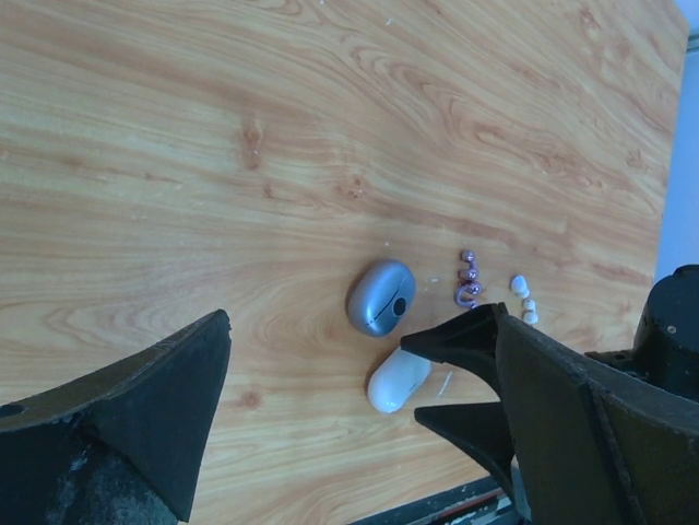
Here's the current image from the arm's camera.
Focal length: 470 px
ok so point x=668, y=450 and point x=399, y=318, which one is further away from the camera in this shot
point x=399, y=318

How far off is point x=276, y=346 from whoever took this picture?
about 33.4 cm

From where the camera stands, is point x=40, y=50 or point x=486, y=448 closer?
point x=40, y=50

